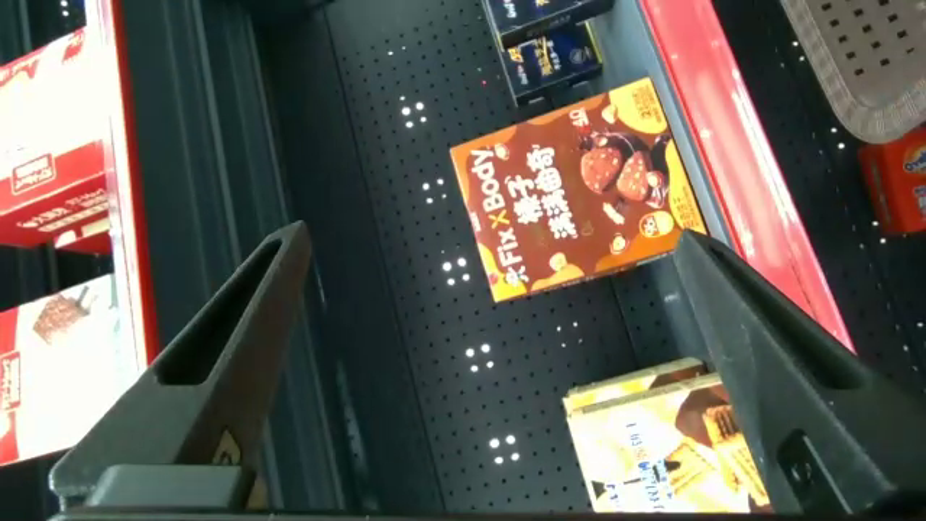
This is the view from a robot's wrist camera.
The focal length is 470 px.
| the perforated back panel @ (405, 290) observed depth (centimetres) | 62.8 |
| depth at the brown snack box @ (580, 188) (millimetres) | 373 |
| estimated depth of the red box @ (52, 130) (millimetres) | 486 |
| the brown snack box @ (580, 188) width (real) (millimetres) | 170 |
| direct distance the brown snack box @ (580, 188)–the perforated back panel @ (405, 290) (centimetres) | 32.1 |
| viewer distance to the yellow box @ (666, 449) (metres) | 0.353 |
